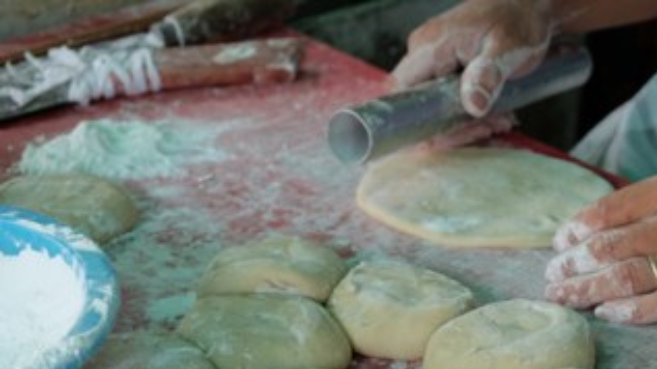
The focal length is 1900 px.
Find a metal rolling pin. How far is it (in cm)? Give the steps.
Position in the image: (444, 108)
Endpoints: (328, 142), (589, 65)
Span in the image = sqrt((589 - 328)^2 + (142 - 65)^2) = 272 px
Actual span ≈ 17.5 cm
Distance from the camera = focal length * actual span / span in the image = 1900 * 17.5 / 272 = 122.2 cm
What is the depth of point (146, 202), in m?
1.224
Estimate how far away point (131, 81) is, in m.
1.334
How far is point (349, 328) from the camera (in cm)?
109.6
